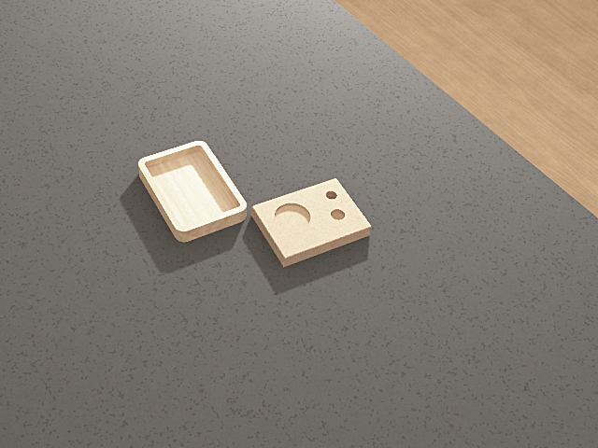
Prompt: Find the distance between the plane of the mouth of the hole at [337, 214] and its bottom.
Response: About 0.4 cm.

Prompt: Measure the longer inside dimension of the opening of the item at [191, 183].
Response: About 7.6 cm.

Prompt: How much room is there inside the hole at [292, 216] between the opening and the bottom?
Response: About 0.3 cm.

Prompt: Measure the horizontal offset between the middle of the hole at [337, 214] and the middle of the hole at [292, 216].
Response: About 3.6 cm.

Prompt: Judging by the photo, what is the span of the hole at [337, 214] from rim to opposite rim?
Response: About 1.2 cm.

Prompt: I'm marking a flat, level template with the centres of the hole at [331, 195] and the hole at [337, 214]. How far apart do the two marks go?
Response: About 2.1 cm.

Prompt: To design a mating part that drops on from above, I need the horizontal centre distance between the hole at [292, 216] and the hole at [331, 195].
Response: About 4.0 cm.

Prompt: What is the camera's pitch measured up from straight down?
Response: About 40 deg.

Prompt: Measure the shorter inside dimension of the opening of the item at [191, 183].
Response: About 5.1 cm.

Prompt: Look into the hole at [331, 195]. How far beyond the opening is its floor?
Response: About 0.9 cm.

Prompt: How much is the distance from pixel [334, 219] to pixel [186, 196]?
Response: About 12.1 cm.

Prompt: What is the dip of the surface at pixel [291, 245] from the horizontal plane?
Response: About 0 deg.

